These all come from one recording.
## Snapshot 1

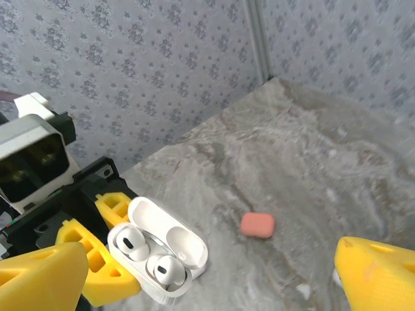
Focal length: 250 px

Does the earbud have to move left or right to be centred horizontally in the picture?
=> right
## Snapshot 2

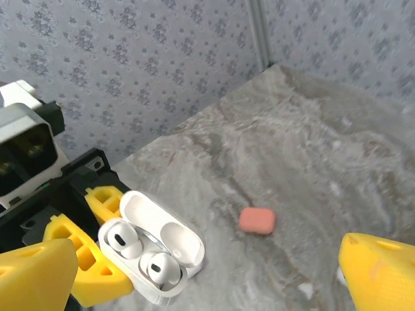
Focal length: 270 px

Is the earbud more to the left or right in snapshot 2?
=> left
